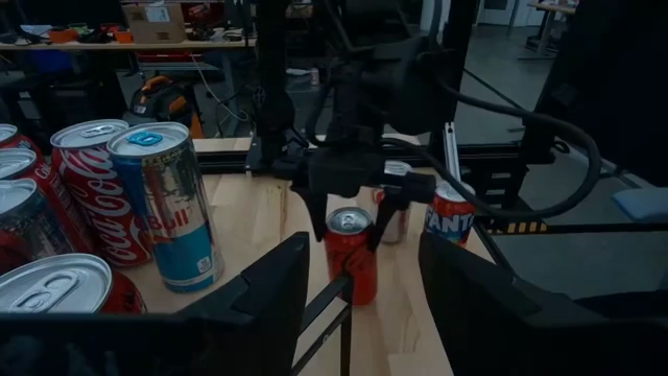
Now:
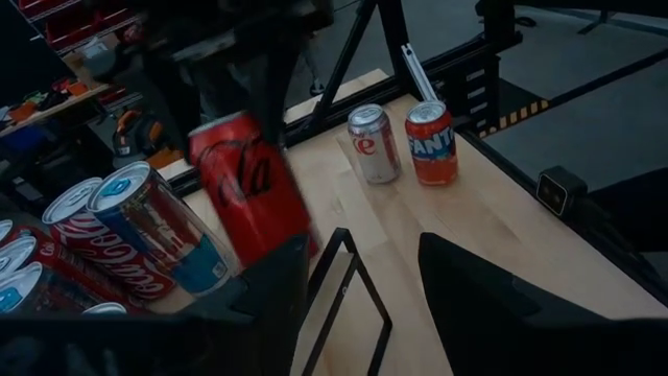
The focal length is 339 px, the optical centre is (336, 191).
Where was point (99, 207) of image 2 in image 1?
[119, 151]
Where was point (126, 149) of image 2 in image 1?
[142, 109]
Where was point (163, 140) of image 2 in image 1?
[180, 115]
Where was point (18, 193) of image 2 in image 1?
[18, 106]
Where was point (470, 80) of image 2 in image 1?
[494, 178]
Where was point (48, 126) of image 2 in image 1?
[78, 59]
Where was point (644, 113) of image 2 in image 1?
[631, 272]
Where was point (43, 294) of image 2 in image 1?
[22, 216]
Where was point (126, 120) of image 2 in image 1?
[154, 83]
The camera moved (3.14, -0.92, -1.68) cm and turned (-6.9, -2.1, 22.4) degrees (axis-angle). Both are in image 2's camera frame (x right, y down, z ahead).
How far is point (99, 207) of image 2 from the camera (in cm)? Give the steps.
Same point in image 1: (119, 151)
Lens distortion: small
Corrected for the turn = (119, 151) rotated by (6.9, 2.1, -22.4) degrees = (128, 194)
Disparity in x = 128 - 99 = 29 px
Pixels from centre = 128 - 336 = -208 px
Depth = (focal length * move right - pixels from centre * move ahead) / disparity = (339 * 3.14 - (-208) * (-1.68)) / 29 = (1064.46 - 349.44) / 29 = 715.02 / 29 = 24.7 cm
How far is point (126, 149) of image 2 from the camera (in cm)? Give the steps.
Same point in image 1: (142, 109)
Lens distortion: small
Corrected for the turn = (142, 109) rotated by (6.9, 2.1, -22.4) degrees = (129, 147)
Disparity in x = 129 - 126 = 3 px, too small to triangulate
Estimated depth ≈ 210.3 cm
